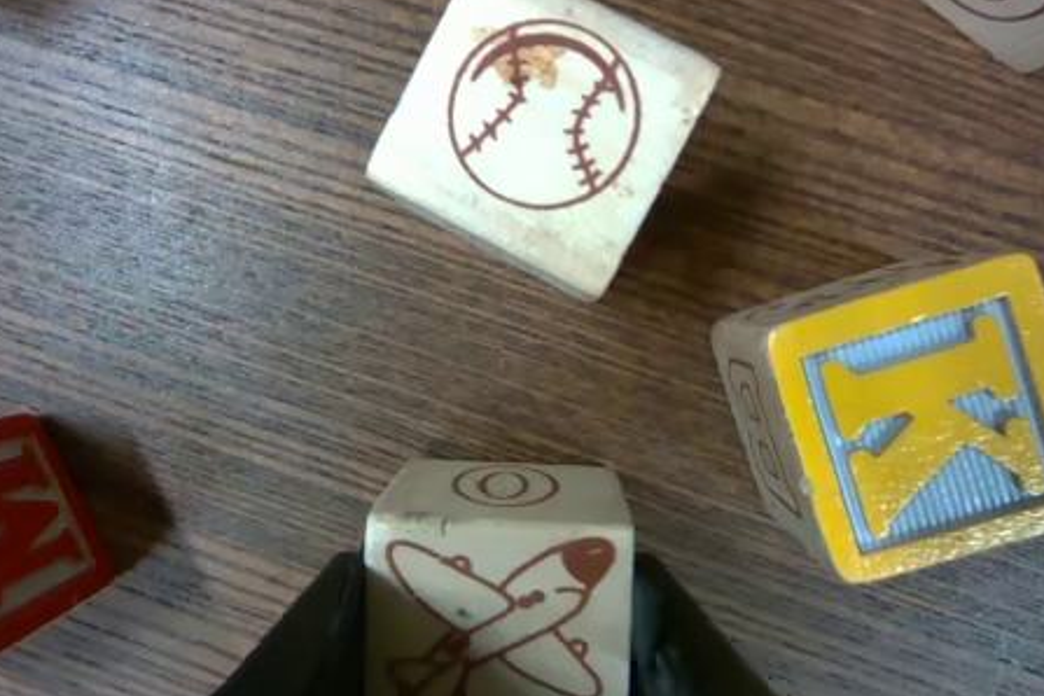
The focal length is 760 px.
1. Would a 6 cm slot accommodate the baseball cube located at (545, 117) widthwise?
yes
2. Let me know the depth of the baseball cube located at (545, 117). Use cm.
Looks like 8 cm.
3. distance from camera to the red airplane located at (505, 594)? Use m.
0.08 m or so.
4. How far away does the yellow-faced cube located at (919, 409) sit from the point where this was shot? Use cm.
8 cm.
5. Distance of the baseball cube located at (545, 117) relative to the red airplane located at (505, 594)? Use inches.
That's roughly 2 in.
